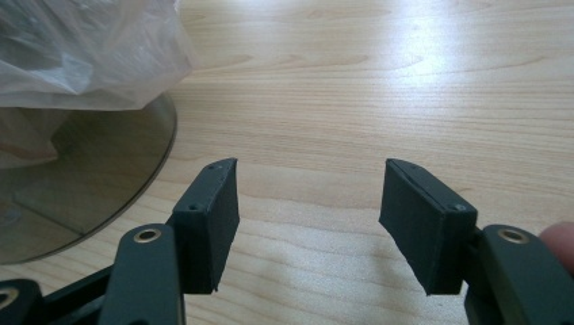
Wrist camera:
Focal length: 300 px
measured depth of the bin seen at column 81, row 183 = 165mm.
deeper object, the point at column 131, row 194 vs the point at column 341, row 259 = The point at column 131, row 194.
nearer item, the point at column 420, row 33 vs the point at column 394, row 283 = The point at column 394, row 283.
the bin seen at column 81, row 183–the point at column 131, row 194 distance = 34mm.
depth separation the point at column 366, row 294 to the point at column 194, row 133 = 70mm.
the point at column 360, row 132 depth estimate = 159mm.
